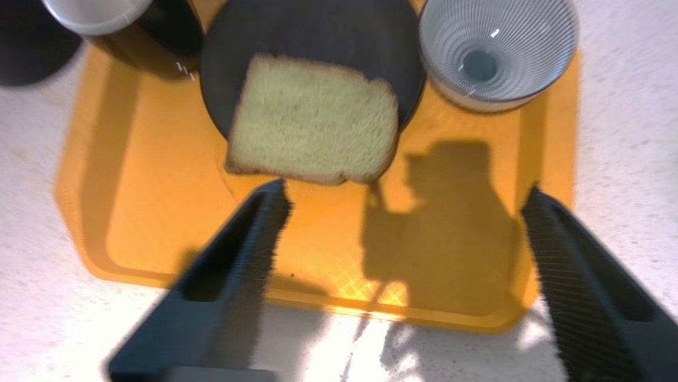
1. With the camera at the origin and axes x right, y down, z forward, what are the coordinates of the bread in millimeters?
(-42, -74, 306)
